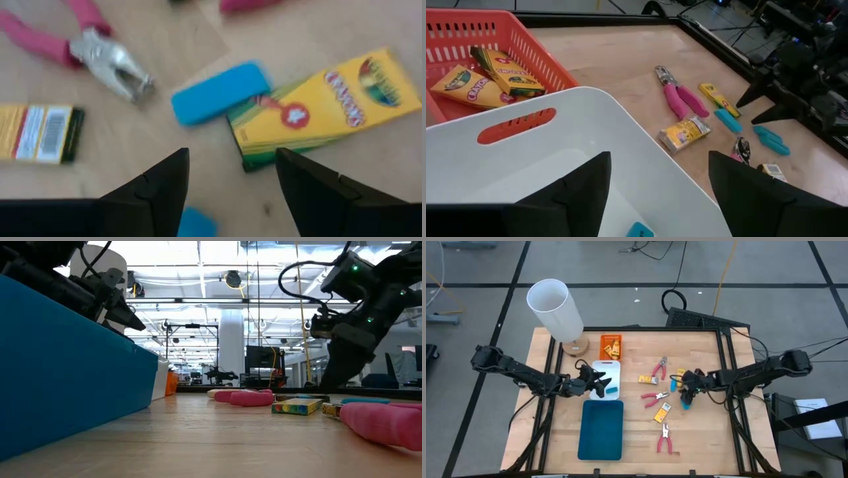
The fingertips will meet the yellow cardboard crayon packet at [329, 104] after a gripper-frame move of 57 mm right, 21 mm up and 21 mm forward.
